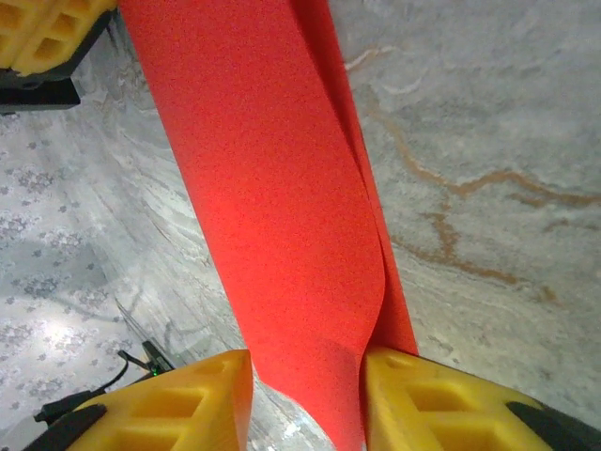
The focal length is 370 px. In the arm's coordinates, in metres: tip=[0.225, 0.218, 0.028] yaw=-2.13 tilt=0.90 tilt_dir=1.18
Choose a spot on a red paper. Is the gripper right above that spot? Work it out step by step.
Red paper: at (247, 77)
Spot straight below the gripper: (342, 338)
Error right in the picture ≈ -0.035 m
Error up in the picture ≈ 0.063 m
Picture right, in the arm's axes = (cos(yaw), sin(yaw)) = (cos(-2.13), sin(-2.13)) = (-0.531, -0.848)
Picture up, in the arm's axes = (-sin(yaw), cos(yaw)) = (0.848, -0.531)
Move = error right * picture right + error up * picture up = -0.035 * (-0.531, -0.848) + 0.063 * (0.848, -0.531) = (0.072, -0.004) m
New position = tip + move = (0.225, 0.218) + (0.072, -0.004) = (0.297, 0.214) m
Distance to move = sqrt(0.072^2 + (-0.004)^2) = 0.072 m
Lined up (within 0.02 m)? 0.072 >= 0.02, so no
